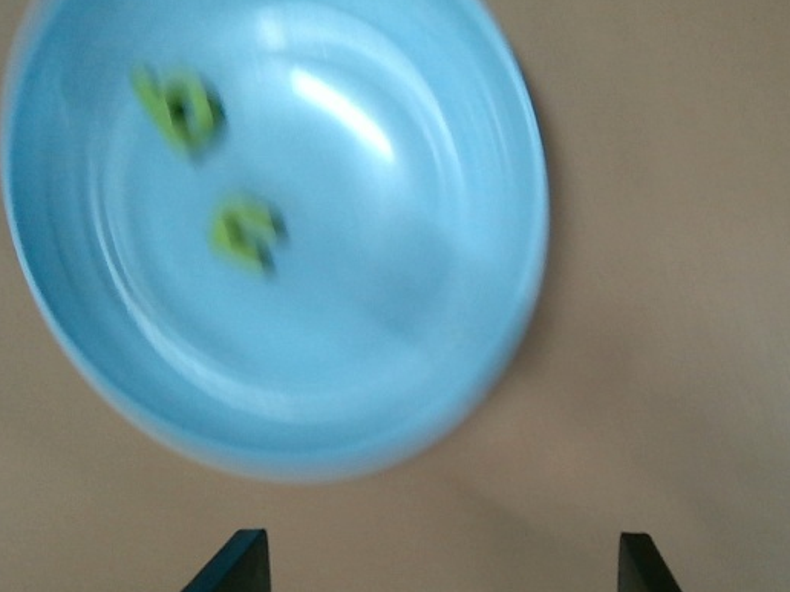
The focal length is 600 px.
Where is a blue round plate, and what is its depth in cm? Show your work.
Pixel: (492, 169)
Edge pixels: (9, 224), (547, 224)
Size in pixels = 547 − 9 = 538 px
Real size ≈ 19.4 cm
Depth = focal length × real size / size in pixels = 600 × 19.4 / 538 = 21.6 cm
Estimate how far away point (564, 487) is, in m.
0.242
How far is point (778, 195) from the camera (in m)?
0.209
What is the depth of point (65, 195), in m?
0.219
